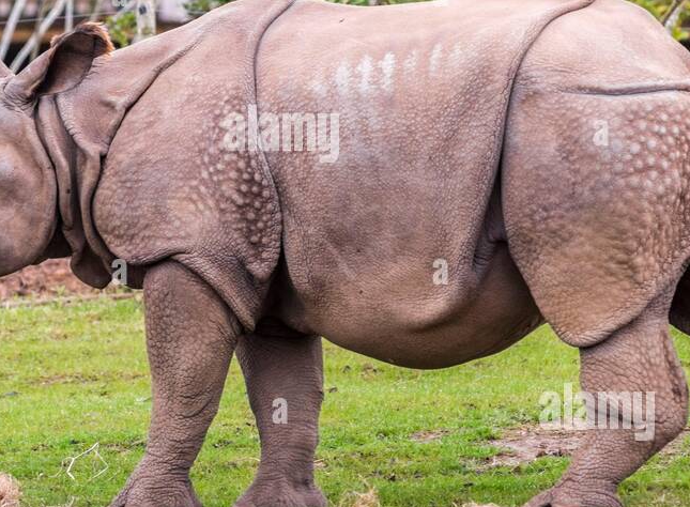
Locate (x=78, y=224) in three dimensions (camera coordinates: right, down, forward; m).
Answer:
(-1.18, -0.13, 9.13)

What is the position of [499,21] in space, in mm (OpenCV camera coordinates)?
(633, -951, 8496)

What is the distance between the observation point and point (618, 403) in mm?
8233

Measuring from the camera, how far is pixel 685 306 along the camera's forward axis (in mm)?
8771

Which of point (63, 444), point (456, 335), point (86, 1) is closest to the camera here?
point (456, 335)

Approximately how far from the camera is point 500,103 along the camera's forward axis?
8.23 metres

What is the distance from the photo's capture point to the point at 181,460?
8931 millimetres

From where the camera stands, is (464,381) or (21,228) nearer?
(21,228)

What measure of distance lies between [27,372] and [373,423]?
262cm

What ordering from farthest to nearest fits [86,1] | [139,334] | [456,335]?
[86,1], [139,334], [456,335]

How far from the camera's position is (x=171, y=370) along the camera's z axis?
8.75 meters

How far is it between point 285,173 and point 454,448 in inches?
97.9

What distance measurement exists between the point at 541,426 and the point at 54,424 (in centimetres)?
268

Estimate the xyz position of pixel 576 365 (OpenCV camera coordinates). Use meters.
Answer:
(1.40, 0.68, 12.63)

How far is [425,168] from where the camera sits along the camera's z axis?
27.3 feet

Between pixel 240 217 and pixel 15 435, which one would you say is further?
pixel 15 435

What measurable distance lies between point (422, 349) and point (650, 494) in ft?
4.17

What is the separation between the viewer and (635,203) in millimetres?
8044

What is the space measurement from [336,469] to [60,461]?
1440mm

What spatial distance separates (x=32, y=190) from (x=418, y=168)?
1.78m

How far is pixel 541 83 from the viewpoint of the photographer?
821 centimetres

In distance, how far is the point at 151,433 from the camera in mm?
8978

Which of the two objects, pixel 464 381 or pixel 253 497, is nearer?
pixel 253 497
